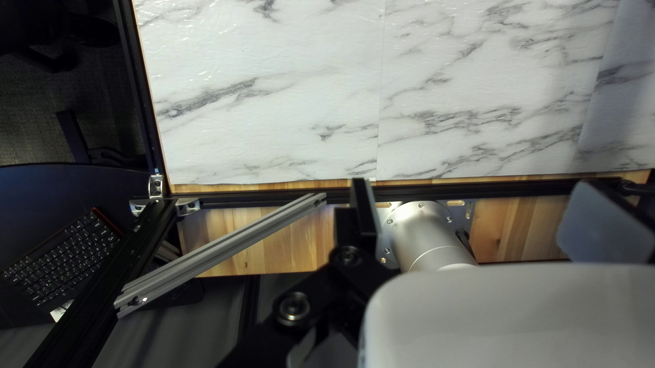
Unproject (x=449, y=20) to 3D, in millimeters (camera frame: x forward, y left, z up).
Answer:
(464, -168, 211)

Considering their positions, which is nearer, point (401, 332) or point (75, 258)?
point (401, 332)

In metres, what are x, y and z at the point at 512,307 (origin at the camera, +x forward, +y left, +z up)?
(0.068, -0.037, -0.023)

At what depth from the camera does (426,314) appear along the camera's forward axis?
0.223 ft

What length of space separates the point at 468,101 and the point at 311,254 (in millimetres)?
340

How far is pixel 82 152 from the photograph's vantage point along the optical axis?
133.1 centimetres

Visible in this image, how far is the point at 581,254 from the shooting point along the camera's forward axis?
0.136 metres

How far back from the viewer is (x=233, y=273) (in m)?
0.610

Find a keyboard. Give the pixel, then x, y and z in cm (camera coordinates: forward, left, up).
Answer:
(61,259), at (76.9, 55.1, -16.1)

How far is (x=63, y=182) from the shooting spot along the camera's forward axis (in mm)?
712

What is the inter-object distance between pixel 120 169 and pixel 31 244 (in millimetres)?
275

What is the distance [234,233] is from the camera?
1.429ft

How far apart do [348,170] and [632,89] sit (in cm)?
42.6

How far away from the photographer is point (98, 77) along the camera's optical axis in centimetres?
130.0

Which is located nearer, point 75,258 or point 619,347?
point 619,347

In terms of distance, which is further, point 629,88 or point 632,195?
point 632,195

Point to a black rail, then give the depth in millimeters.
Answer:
(260,197), 540 millimeters

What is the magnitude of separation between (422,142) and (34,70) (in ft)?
4.688

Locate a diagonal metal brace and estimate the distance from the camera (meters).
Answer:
(226, 248), 0.415 meters

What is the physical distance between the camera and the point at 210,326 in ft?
3.123
